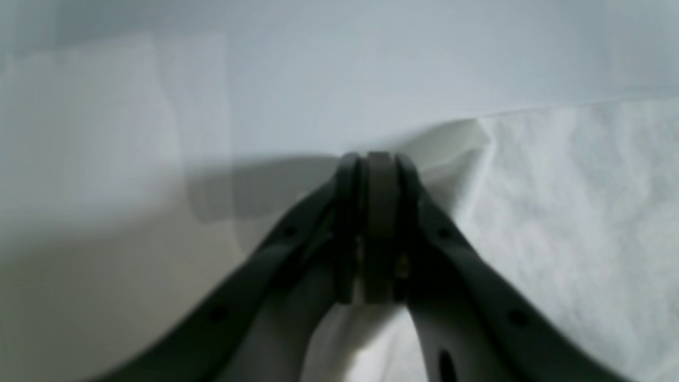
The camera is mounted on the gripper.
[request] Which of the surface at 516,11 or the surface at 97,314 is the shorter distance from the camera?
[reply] surface at 97,314
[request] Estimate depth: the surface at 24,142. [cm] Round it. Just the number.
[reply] 13
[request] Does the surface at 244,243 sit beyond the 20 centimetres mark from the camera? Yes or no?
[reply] No
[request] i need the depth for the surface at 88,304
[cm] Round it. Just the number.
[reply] 12
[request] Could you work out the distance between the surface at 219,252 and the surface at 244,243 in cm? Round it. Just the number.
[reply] 1
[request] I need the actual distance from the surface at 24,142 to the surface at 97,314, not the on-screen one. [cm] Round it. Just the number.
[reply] 6
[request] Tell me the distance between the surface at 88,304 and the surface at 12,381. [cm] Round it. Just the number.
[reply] 3
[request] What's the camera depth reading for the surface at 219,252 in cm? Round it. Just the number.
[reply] 12
